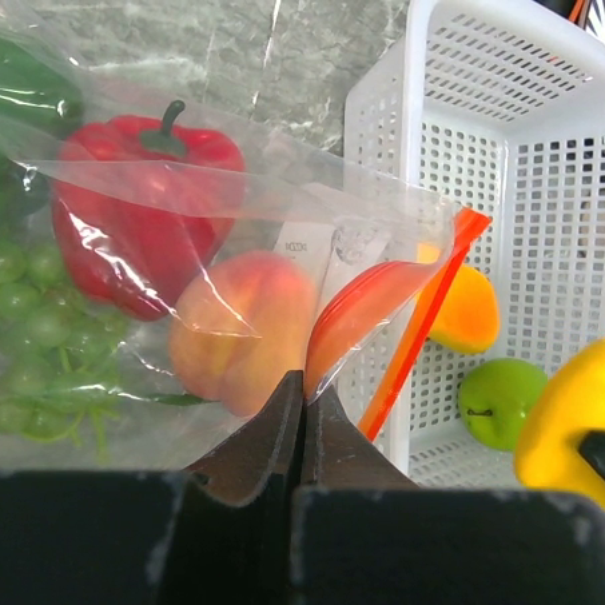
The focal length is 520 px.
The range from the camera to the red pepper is 9 inches.
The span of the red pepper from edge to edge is 3 inches.
